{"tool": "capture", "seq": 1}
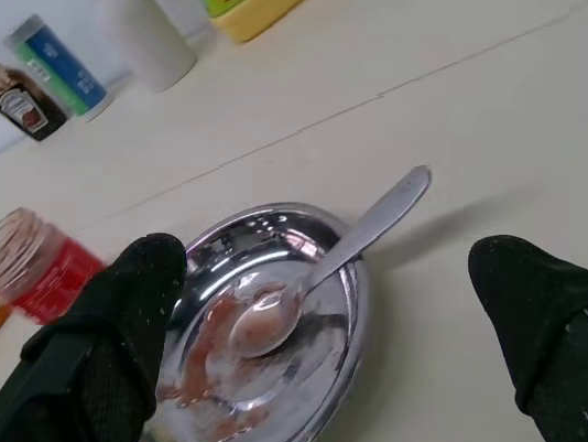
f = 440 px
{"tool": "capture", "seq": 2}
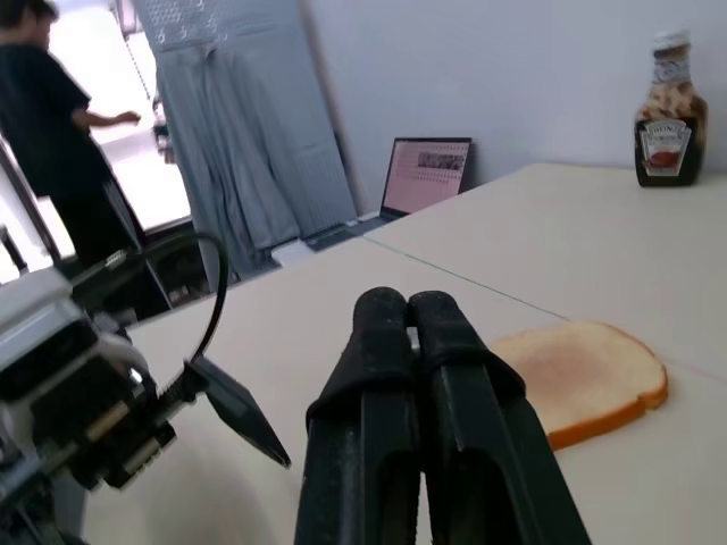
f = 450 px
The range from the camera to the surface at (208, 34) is 46.9 in.
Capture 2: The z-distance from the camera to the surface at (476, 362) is 2.7 in.
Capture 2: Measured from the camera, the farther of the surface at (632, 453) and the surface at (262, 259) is the surface at (262, 259).
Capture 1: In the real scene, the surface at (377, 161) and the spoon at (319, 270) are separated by 3.6 in, point to point.
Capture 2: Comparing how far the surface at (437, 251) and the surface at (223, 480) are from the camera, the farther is the surface at (437, 251).
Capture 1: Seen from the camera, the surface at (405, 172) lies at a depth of 9.3 in.
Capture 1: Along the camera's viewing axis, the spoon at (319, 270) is 7.7 in out.
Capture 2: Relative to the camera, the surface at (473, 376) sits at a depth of 2.6 in.
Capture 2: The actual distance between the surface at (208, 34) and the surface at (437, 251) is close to 39.6 in.
